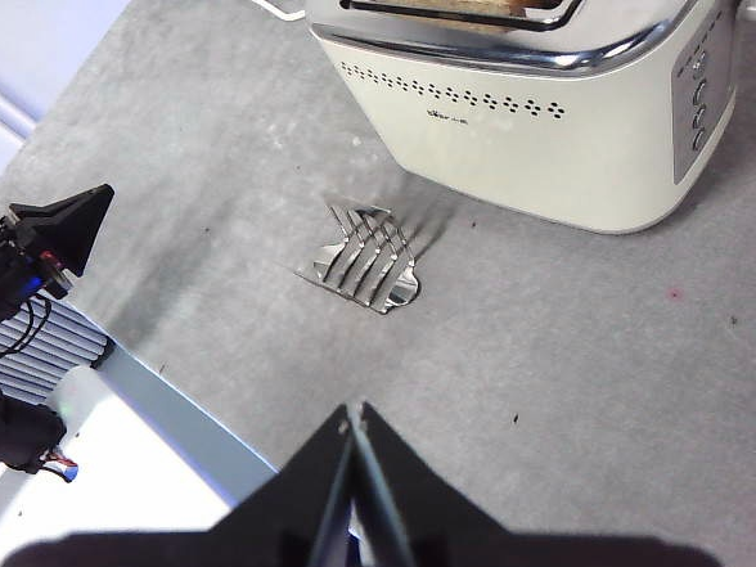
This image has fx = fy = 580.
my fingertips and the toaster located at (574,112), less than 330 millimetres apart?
Yep.
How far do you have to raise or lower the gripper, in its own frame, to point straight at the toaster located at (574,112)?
57 millimetres up.
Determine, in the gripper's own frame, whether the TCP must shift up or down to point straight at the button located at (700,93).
Up.
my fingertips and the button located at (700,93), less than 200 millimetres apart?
Nope.
